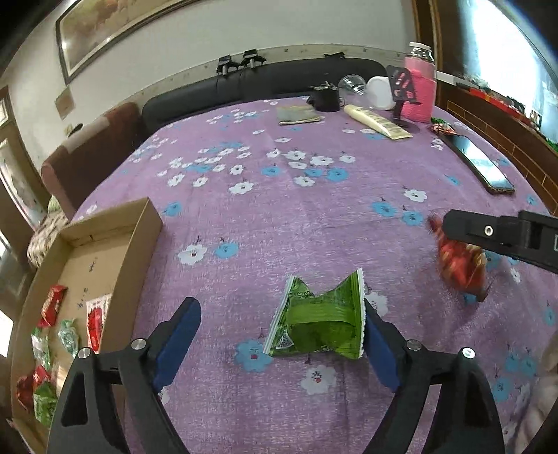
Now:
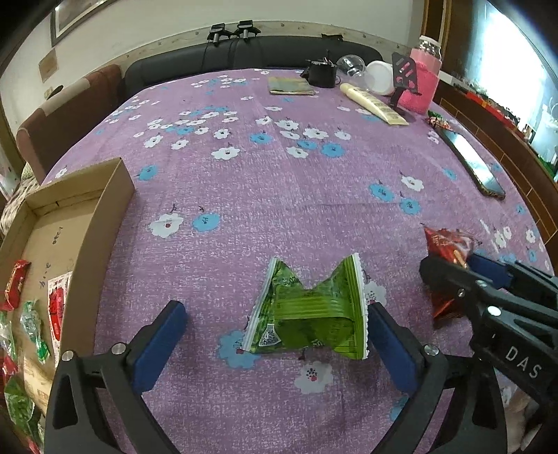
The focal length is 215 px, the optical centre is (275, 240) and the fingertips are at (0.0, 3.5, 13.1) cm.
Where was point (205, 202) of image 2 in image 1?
[225, 233]
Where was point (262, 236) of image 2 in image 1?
[274, 260]
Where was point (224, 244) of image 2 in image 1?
[242, 268]
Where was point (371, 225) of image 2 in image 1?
[373, 241]
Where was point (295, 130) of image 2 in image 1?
[302, 159]
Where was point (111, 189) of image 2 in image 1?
[142, 224]
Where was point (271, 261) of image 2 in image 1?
[286, 279]
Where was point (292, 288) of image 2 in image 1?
[304, 299]
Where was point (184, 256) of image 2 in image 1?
[208, 280]
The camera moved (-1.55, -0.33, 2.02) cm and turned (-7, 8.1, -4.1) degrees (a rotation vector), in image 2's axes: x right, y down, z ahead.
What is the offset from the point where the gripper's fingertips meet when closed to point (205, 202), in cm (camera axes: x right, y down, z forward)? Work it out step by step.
In image 1: (225, 233)
Lens distortion: too large to triangulate
Estimated depth ~ 15.8 cm
Right of the camera ~ -5.4 cm
Down from the camera ~ -2.9 cm
Offset = (right, down, depth) - fingertips = (-5.4, -2.9, 15.8) - (0.0, 3.5, 13.1) = (-5.4, -6.4, 2.7) cm
Between the fingers? no
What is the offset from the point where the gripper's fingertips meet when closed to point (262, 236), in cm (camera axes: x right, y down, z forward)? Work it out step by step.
In image 1: (274, 260)
Lens distortion: small
Without the rotation = (274, 260) rotated by (7, -8.1, 4.1) degrees = (243, 233)
Shift in x = 243 - 262 = -19 px
Pixels from centre = 243 - 275 = -32 px
Depth = (focal length * move right - pixels from centre * move ahead) / shift = (215 * (-1.55) - (-32) * 2.02) / (-19) = (-333.25 - (-64.64)) / (-19) = -268.61 / (-19) = 14.1 cm
Right of the camera = (x - centre x) * depth / focal length = (262 - 275) * 14.1 / 215 = -0.9 cm
Down from the camera = (y - centre y) * depth / focal length = (236 - 240) * 14.1 / 215 = -0.3 cm
Offset = (right, down, depth) - fingertips = (-0.9, -0.3, 14.1) - (0.0, 3.5, 13.1) = (-0.9, -3.8, 1.0) cm
Between the fingers? no
